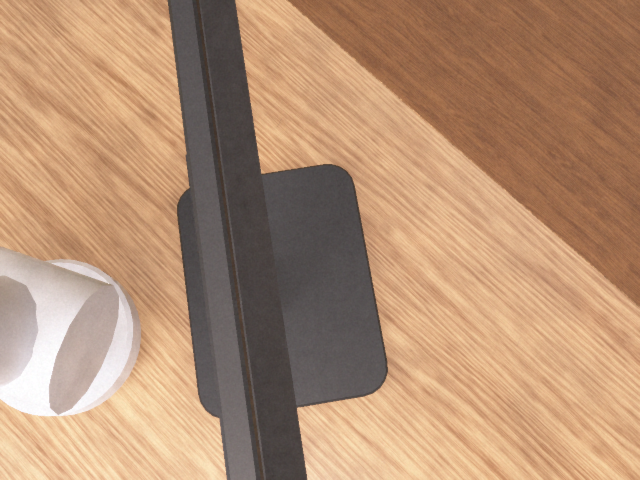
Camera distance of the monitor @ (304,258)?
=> Roughly 63.7 centimeters.
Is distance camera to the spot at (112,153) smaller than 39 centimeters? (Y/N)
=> N.
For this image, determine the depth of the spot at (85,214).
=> Roughly 65.9 centimeters.
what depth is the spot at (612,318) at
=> Roughly 63.2 centimeters.
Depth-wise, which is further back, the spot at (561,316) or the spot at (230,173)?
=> The spot at (561,316).
